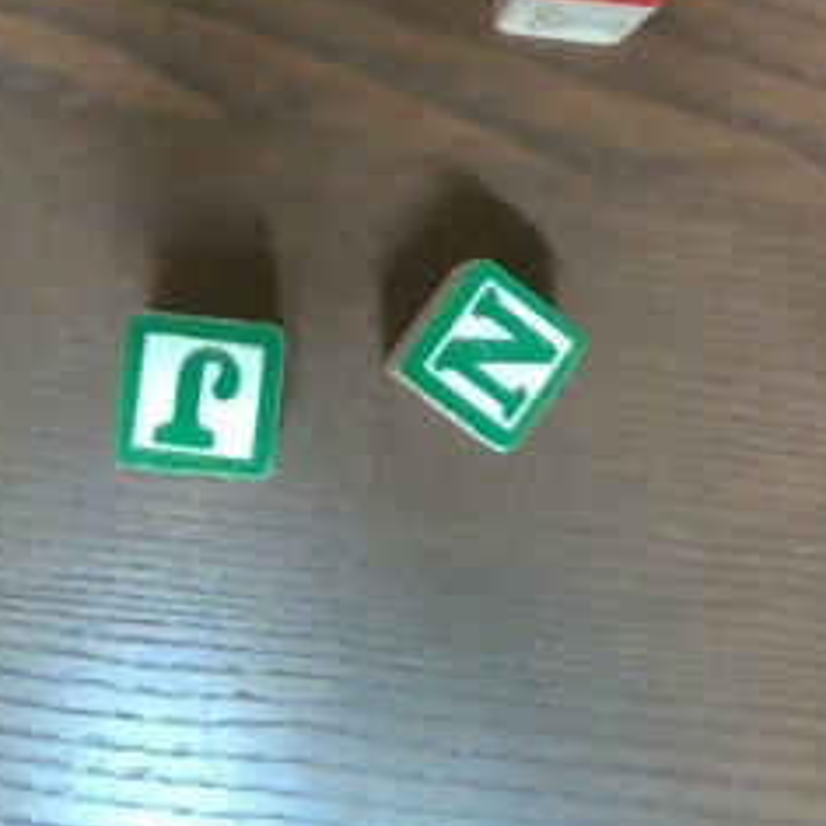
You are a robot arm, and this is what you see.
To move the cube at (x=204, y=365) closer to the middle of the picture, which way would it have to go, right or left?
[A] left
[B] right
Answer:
[B] right
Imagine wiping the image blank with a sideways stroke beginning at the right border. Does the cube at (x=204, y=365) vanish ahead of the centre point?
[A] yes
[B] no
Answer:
[B] no
